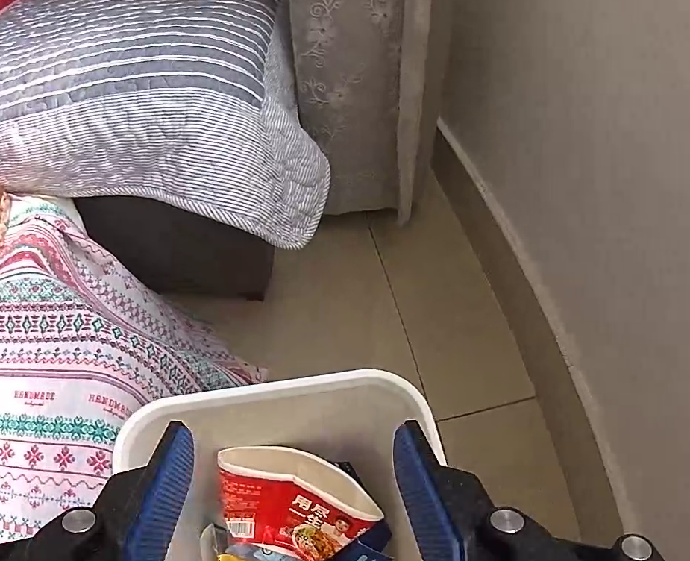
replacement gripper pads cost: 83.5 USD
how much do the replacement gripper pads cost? The replacement gripper pads cost 83.5 USD.
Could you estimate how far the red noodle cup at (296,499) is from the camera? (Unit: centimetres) Around 36.3 centimeters.
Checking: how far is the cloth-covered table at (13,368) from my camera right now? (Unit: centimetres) Looks like 29.7 centimeters.
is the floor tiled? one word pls Yes
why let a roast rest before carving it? Resting lets the juices settle back into the meat so less runs out when you cut it.
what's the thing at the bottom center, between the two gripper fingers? It's a white bin with some discarded packaging in it.
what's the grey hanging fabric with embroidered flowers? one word Curtain
